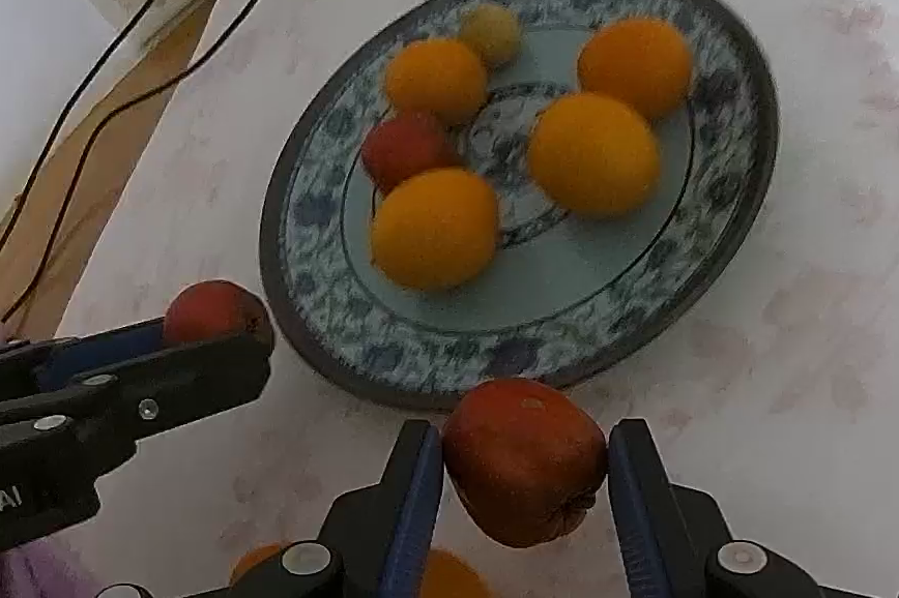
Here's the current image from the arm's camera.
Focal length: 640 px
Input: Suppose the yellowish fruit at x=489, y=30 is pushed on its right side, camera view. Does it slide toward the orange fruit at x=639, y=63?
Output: No.
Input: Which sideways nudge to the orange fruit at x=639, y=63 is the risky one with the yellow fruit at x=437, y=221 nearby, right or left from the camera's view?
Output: Left.
